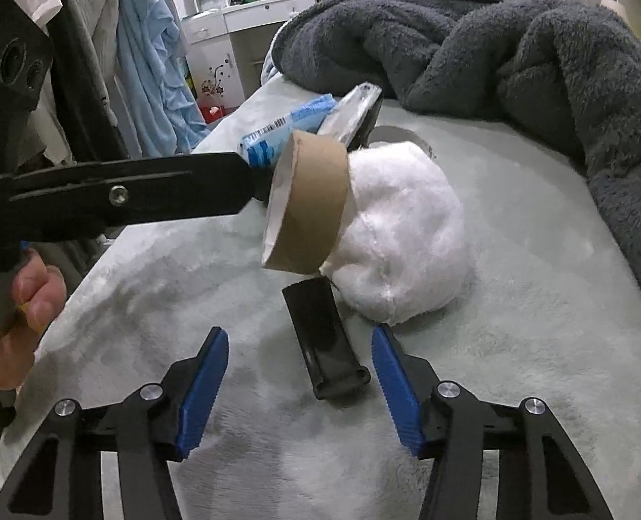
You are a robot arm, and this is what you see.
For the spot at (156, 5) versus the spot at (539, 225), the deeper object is the spot at (156, 5).
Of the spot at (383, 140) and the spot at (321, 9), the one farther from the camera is the spot at (321, 9).
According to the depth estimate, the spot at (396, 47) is 0.287 metres from the camera.
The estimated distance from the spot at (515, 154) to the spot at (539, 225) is 0.107 metres.
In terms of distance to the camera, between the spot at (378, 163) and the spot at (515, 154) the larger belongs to the spot at (515, 154).
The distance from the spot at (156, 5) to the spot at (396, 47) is 0.933 metres.
